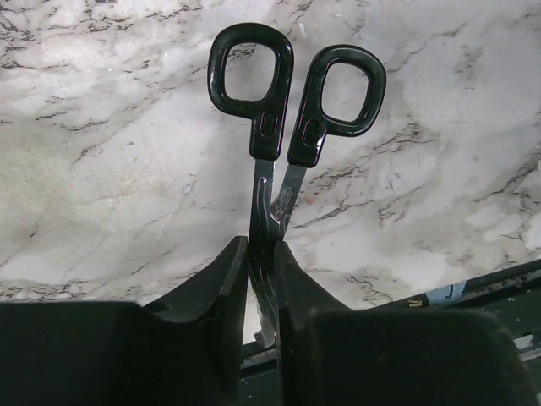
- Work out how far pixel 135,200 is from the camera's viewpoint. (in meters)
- Maybe 0.167 meters.
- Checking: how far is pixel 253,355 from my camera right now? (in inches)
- I'd say 9.1 inches.
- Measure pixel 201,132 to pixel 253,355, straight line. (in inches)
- The distance is about 6.3 inches.
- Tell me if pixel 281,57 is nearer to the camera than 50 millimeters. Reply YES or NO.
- NO
